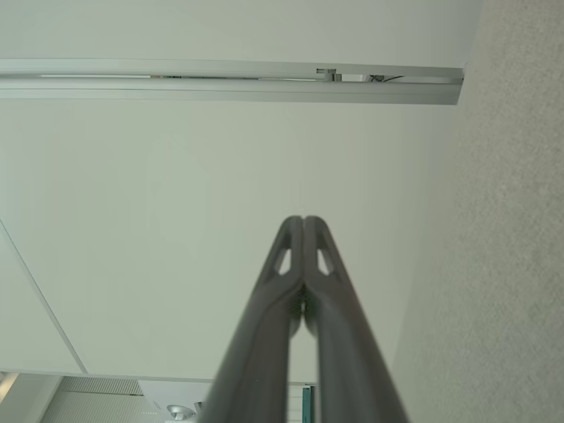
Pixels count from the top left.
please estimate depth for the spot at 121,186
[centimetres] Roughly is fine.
Depth: 81 cm.
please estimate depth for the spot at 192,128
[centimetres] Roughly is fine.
Depth: 72 cm.
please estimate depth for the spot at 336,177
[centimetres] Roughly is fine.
Depth: 76 cm.
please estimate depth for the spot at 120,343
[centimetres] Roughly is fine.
Depth: 115 cm.
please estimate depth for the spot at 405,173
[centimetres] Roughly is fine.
Depth: 74 cm.
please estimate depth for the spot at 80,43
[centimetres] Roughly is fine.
Depth: 65 cm.
